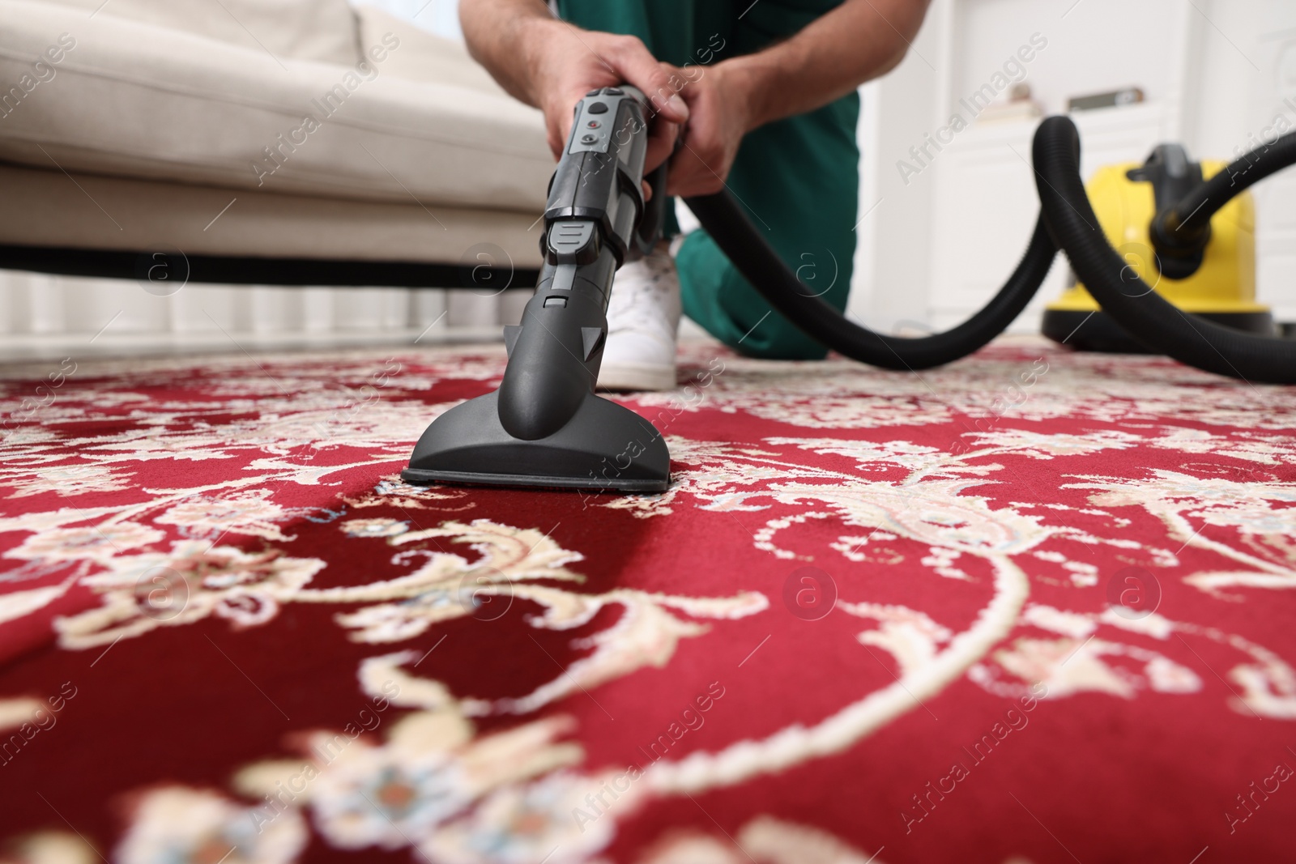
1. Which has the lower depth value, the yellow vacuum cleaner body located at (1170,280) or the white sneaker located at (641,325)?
The white sneaker is nearer the lens.
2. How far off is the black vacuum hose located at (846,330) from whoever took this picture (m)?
About 1.268m from the camera.
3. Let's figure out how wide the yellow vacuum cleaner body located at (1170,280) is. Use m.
I'd put it at 0.354m.
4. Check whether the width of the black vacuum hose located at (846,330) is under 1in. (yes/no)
No.
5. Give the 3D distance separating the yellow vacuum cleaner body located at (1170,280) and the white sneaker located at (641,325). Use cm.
Estimated: 114.3cm.
